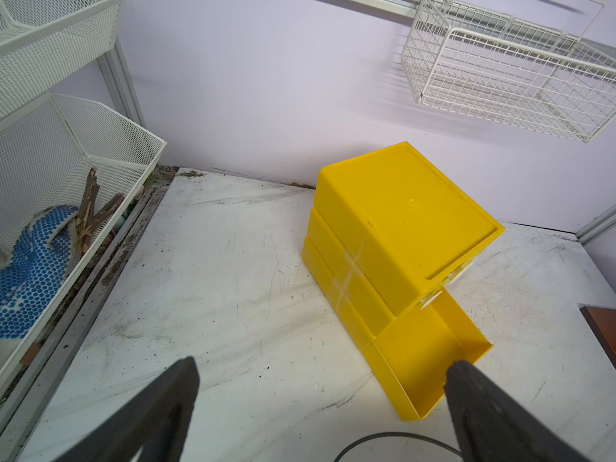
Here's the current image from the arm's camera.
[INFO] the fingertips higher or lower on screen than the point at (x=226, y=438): higher
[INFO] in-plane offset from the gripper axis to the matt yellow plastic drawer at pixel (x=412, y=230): right: 11 cm / down: 6 cm
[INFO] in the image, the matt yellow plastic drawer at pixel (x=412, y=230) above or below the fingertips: above
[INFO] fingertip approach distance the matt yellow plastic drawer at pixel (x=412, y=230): 23 cm
